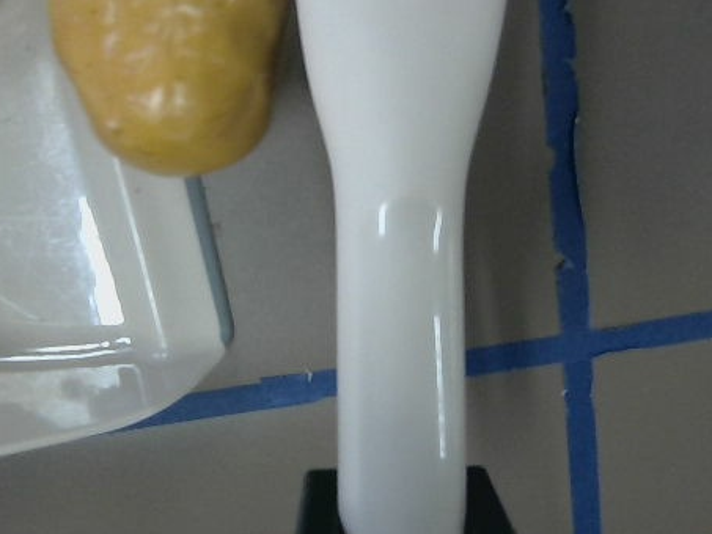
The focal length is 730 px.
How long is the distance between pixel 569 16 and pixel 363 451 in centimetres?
14.0

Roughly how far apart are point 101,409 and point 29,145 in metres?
0.09

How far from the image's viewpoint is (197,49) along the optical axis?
157mm

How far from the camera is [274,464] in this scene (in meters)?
0.25

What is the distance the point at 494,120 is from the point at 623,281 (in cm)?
6.8

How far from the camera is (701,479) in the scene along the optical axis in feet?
0.85

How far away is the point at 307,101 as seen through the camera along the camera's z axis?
0.685 feet

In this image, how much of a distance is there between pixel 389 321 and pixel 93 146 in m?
0.12

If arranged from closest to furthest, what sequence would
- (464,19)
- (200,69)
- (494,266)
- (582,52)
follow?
(464,19) → (200,69) → (582,52) → (494,266)

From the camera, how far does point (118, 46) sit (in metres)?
0.16

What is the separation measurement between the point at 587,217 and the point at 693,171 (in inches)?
1.37

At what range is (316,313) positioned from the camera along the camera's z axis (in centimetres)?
23.1

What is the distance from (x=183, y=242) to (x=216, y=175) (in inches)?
0.93

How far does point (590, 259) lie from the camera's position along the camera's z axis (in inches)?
9.07

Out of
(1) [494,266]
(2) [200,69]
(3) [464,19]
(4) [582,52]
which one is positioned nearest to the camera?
(3) [464,19]

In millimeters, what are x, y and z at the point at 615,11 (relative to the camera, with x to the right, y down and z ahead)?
(74, -73, 206)

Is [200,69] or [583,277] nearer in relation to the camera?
[200,69]

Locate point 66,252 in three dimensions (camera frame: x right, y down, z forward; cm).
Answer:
(-8.7, -0.5, 21.8)

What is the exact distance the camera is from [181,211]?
0.713 ft

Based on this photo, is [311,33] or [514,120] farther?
[514,120]

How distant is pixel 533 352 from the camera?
0.24 meters

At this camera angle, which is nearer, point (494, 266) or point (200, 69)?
point (200, 69)

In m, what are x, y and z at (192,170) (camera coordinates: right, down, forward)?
(-0.039, -0.023, 0.173)
